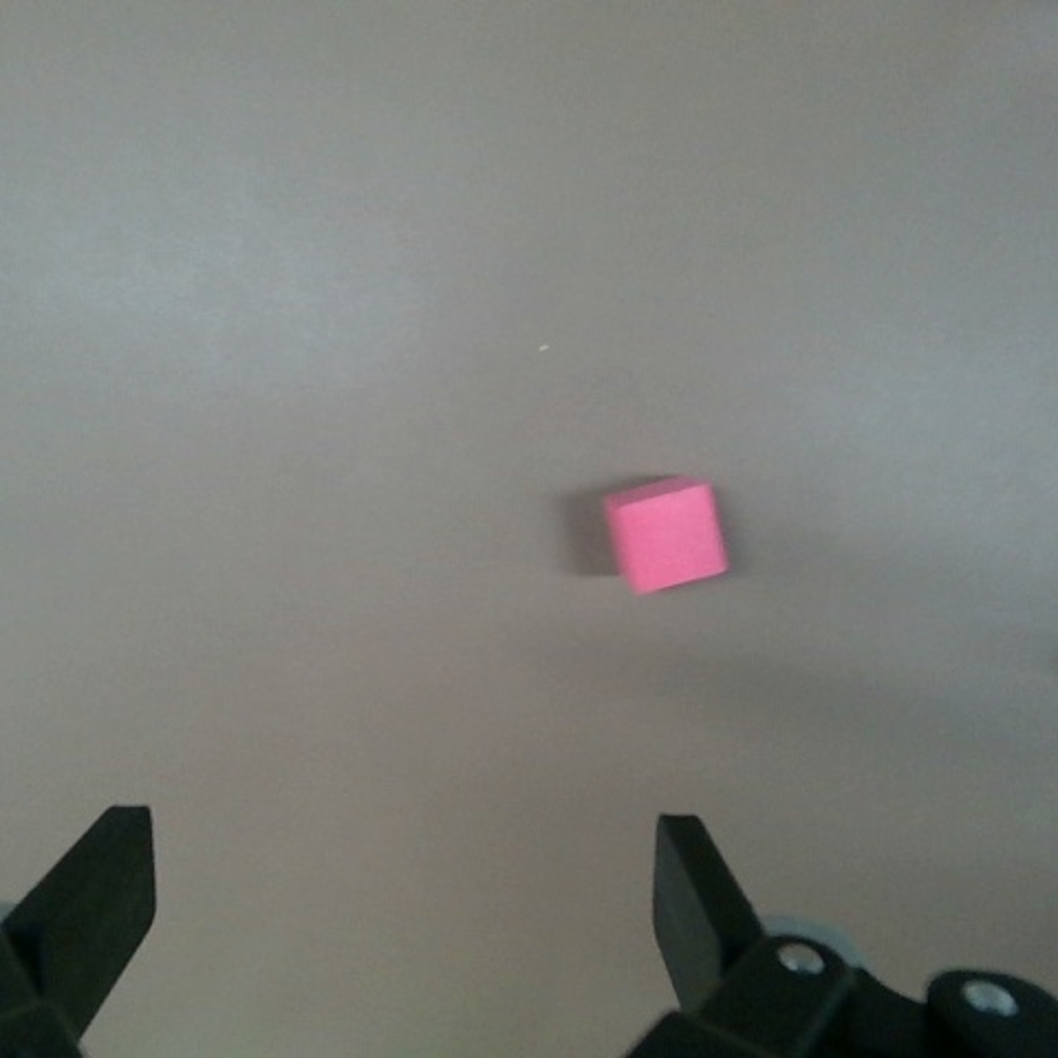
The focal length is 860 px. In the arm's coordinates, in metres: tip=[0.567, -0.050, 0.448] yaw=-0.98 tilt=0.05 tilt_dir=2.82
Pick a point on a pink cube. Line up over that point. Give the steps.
Pink cube: pixel (664, 530)
Spot straight below the gripper: (469, 551)
Gap right in the image ≈ 0.127 m
Gap up in the image ≈ 0.019 m
Image right, in the arm's axes = (cos(yaw), sin(yaw)) = (cos(-0.98), sin(-0.98)) = (0.557, -0.830)
Image up, in the arm's axes = (-sin(yaw), cos(yaw)) = (0.830, 0.557)
Move = gap right * image right + gap up * image up = 0.127 * (0.557, -0.830) + 0.019 * (0.830, 0.557) = (0.087, -0.095) m
Goal = tip + move = (0.567, -0.050) + (0.087, -0.095) = (0.654, -0.145) m
Length of the move = sqrt(0.087^2 + (-0.095)^2) = 0.129 m
Already lined up (within 0.02 m)? 0.129 >= 0.02, so no
